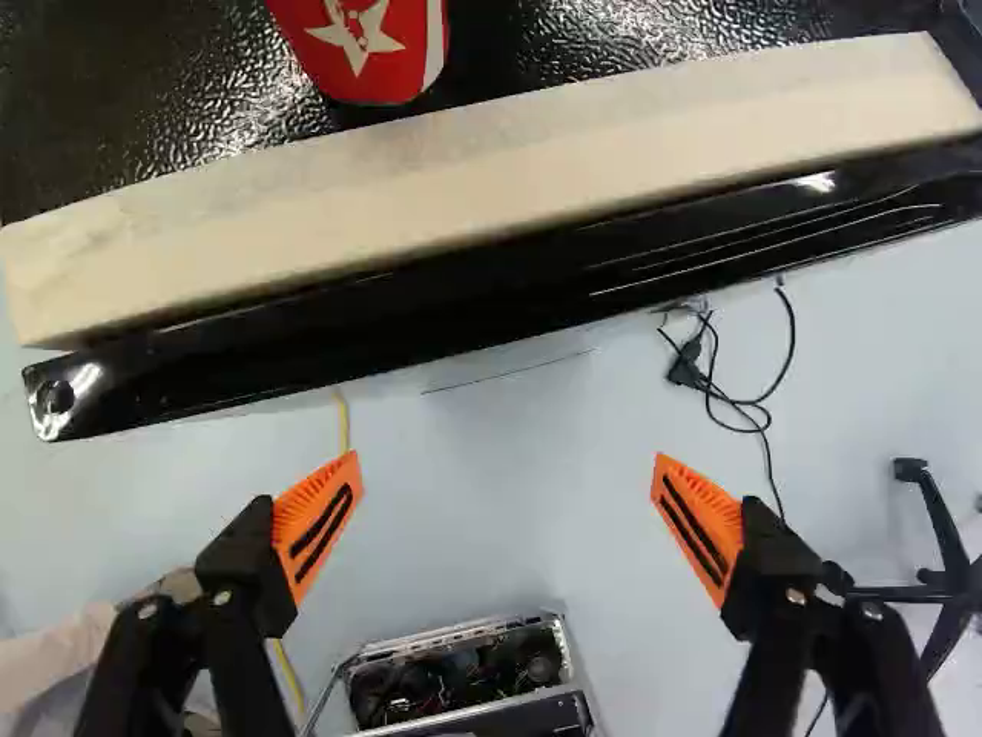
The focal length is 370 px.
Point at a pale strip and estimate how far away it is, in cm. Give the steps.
Pixel: (264, 221)
Edges: (471, 106), (501, 234)
Span in the image = sqrt((501 - 471)**2 + (234 - 106)**2) = 131 px
Physical span ~ 5.2 cm
Distance = focal length * physical span / span in the image = 370 * 5.2 / 131 = 14.7 cm
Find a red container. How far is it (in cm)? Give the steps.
Pixel: (376, 52)
Edges: (295, 52), (445, 52)
Span in the image = 445 - 295 = 150 px
Physical span ~ 5.1 cm
Distance = focal length * physical span / span in the image = 370 * 5.1 / 150 = 12.6 cm
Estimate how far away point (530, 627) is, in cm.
86.8
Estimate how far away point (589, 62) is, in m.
0.150
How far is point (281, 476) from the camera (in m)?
0.883
